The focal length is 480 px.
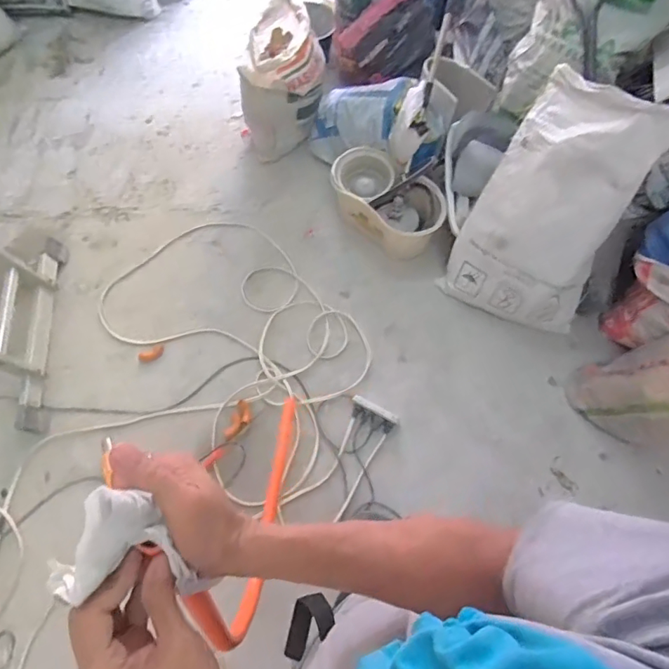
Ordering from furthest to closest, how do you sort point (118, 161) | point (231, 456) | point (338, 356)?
point (118, 161)
point (338, 356)
point (231, 456)

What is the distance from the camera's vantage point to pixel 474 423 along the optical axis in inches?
62.51

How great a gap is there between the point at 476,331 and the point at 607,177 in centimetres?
61.4

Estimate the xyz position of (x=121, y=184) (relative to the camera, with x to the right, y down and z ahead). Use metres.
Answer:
(-0.942, -0.662, 2.145)

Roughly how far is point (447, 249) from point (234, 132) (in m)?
1.194

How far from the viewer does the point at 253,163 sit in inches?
83.62

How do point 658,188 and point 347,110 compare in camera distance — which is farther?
point 347,110

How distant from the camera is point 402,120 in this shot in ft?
5.397

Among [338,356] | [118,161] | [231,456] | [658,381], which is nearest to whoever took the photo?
[658,381]

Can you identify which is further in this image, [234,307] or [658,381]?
[234,307]

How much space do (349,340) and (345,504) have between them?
0.560 meters

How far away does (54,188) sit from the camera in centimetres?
233.7

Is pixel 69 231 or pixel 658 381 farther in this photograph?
pixel 69 231

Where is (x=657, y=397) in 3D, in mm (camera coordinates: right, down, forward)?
(883, 173, 1326)

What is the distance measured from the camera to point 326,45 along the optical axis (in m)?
2.514

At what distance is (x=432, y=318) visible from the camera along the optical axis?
173.3cm

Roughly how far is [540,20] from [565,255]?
2.792 feet

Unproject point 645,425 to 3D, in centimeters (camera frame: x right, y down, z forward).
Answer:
(92.0, 27.0, 143.3)

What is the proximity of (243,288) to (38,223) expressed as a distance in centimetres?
100.5

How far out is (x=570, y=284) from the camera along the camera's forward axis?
1638 millimetres

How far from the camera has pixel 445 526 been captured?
40.9 centimetres

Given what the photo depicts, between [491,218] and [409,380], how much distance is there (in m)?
0.591

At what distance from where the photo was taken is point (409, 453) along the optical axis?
5.055ft
